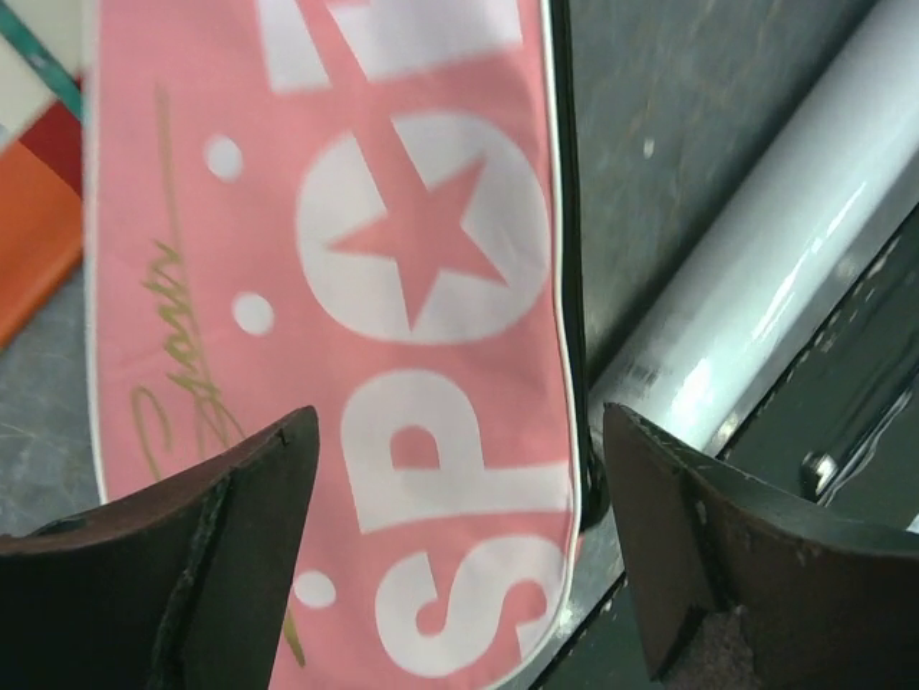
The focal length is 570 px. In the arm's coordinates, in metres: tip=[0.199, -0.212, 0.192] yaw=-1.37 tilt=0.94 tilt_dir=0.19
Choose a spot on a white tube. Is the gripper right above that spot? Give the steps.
White tube: pixel (697, 365)
Going straight down, the gripper lands at: (460, 399)
Offset right in the image ≈ 0.116 m
Offset up in the image ≈ 0.017 m
Image right, in the arm's axes = (cos(yaw), sin(yaw)) = (cos(-1.37), sin(-1.37)) = (0.199, -0.980)
Image up, in the arm's axes = (-sin(yaw), cos(yaw)) = (0.980, 0.199)
Move = offset right × image right + offset up × image up = 0.116 × (0.199, -0.980) + 0.017 × (0.980, 0.199) = (0.040, -0.110) m
Target = tip + move = (0.199, -0.212) + (0.040, -0.110) = (0.239, -0.322) m
Length of the move = √(0.040² + (-0.110)²) = 0.117 m
Lined up (within 0.02 m)? 0.117 ≥ 0.02, so no
